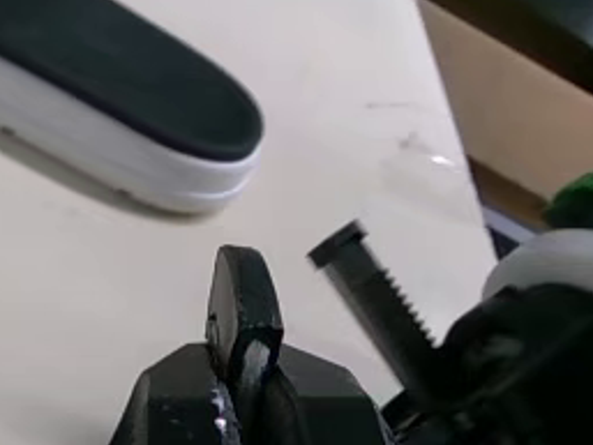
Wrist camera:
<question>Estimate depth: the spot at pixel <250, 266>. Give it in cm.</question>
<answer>10.1</answer>
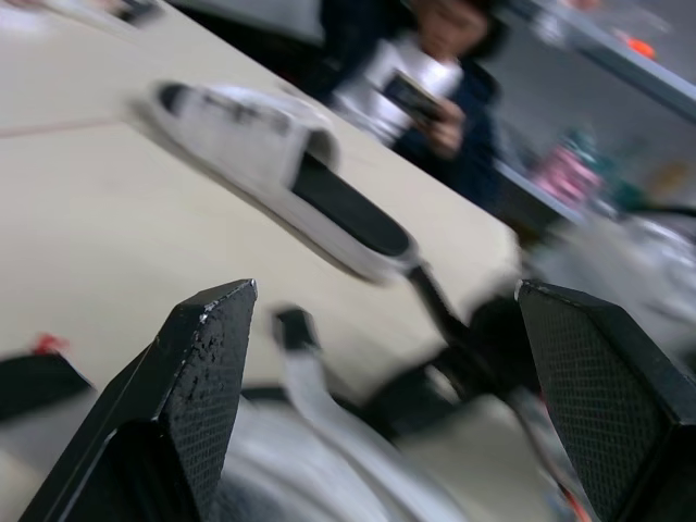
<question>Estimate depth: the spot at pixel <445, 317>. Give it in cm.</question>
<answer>21.4</answer>
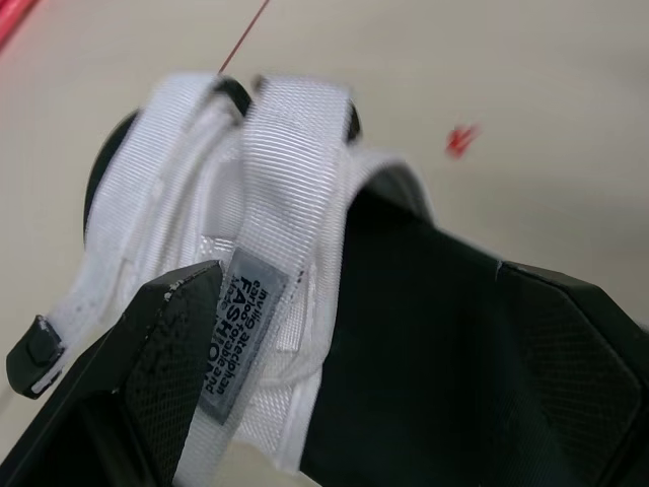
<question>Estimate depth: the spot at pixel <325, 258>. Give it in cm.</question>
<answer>10.0</answer>
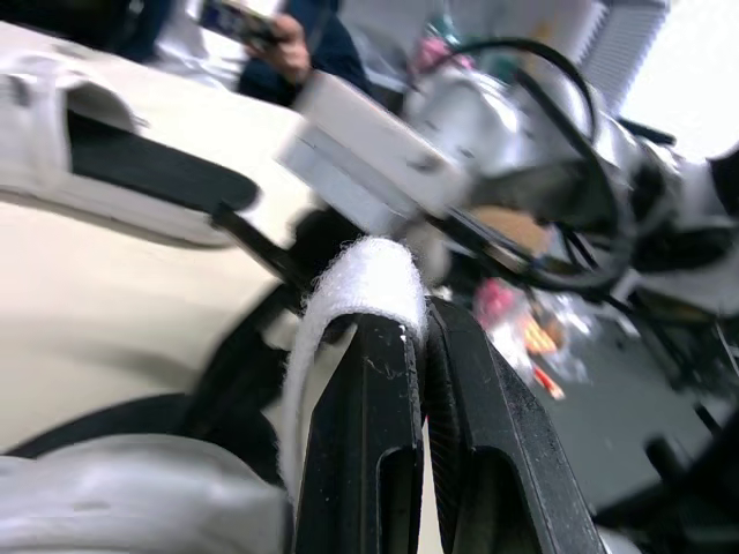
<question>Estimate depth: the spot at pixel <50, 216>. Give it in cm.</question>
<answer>27.9</answer>
